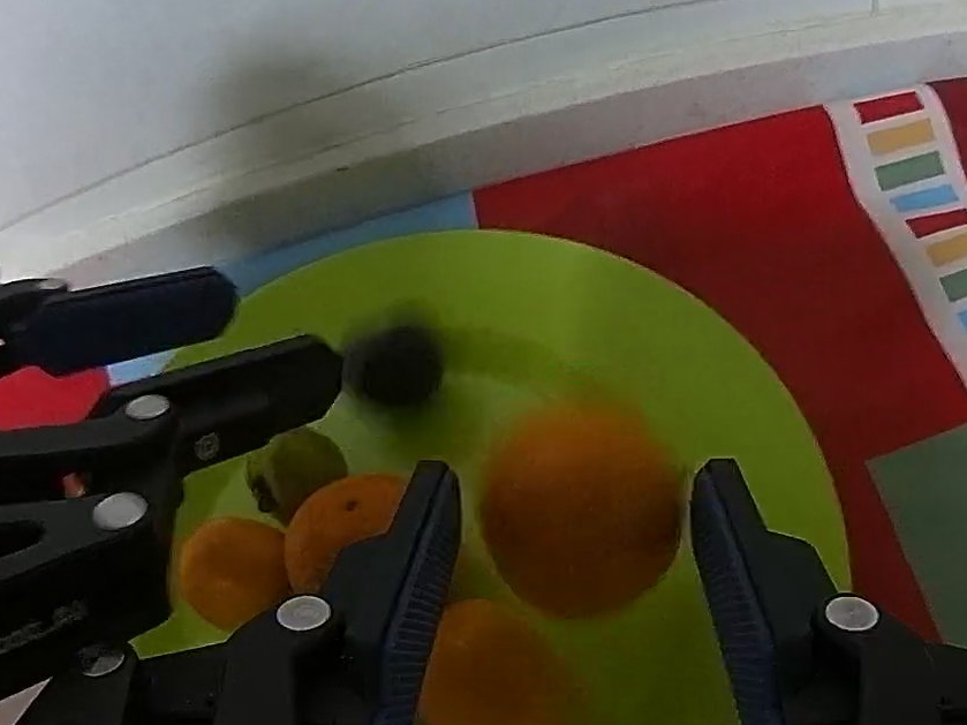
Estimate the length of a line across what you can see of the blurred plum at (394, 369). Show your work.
Physical size ~ 2.6 cm
Edges: (392, 410), (397, 319)
Size in pixels = sqrt((397 - 392)**2 + (410 - 319)**2) = 91 px
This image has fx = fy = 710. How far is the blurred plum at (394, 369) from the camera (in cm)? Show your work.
Depth = focal length * physical size / size in pixels = 710 * 2.6 / 91 = 20.3 cm
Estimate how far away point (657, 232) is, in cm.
22.3
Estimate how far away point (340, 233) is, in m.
0.24
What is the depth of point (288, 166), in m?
0.23
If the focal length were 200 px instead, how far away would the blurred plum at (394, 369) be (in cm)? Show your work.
Depth = focal length * physical size / size in pixels = 200 * 2.6 / 91 = 5.7 cm
